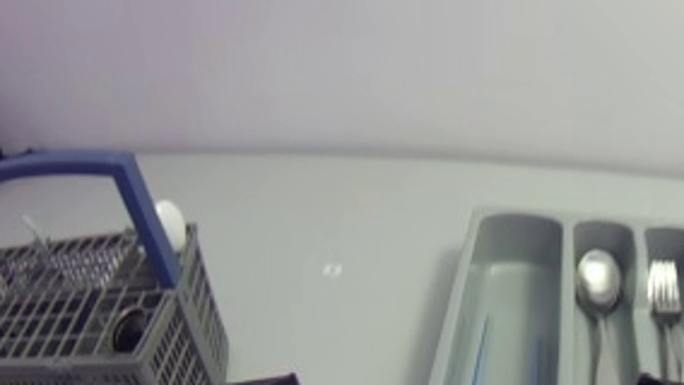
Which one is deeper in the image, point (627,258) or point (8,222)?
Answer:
point (8,222)
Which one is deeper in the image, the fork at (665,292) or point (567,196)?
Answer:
point (567,196)
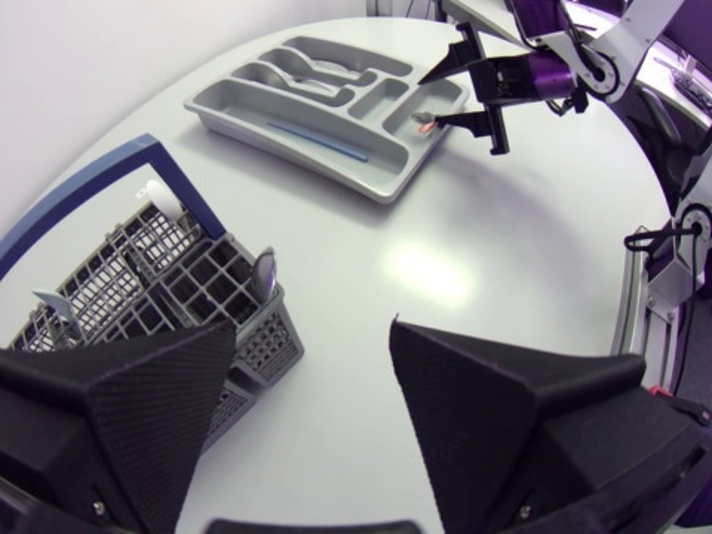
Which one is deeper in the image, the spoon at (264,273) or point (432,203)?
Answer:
point (432,203)
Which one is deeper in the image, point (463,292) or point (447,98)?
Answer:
point (447,98)
